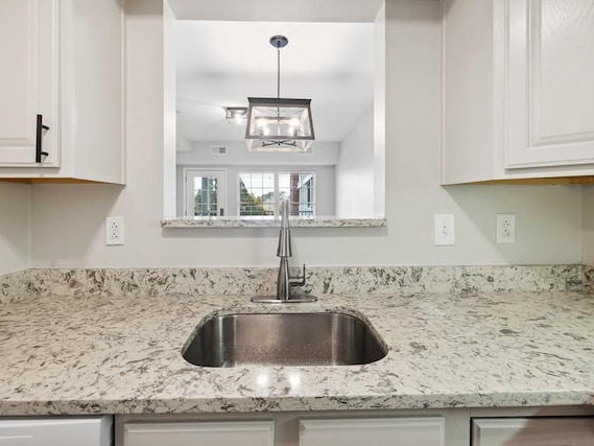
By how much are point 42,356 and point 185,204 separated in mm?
6659

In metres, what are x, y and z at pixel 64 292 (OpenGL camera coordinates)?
(-0.90, -0.27, -1.32)

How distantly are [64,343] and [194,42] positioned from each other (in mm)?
2549

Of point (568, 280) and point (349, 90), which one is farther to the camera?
point (349, 90)

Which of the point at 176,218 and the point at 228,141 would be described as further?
the point at 228,141

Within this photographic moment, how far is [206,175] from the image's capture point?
7.32 meters

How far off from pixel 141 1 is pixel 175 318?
1228 millimetres

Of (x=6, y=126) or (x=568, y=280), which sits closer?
(x=6, y=126)

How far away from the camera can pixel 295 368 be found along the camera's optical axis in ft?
2.43

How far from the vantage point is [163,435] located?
2.19ft

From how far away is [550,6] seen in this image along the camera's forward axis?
969 mm

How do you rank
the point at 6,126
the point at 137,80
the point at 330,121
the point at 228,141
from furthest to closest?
the point at 228,141 > the point at 330,121 > the point at 137,80 > the point at 6,126

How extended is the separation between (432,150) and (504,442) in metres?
1.05

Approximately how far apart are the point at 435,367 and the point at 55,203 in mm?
1439

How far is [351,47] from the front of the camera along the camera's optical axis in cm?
280

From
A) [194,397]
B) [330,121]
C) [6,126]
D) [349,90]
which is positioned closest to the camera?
[194,397]

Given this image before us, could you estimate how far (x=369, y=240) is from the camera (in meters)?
1.42

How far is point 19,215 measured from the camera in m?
1.28

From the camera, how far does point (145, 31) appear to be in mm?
1359

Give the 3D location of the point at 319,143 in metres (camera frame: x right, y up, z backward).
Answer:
(0.47, 1.63, -7.02)

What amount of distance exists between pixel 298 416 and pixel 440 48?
1.45 metres

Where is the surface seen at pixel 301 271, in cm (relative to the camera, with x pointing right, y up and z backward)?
(2, -20, -139)

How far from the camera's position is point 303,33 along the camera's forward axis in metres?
2.55
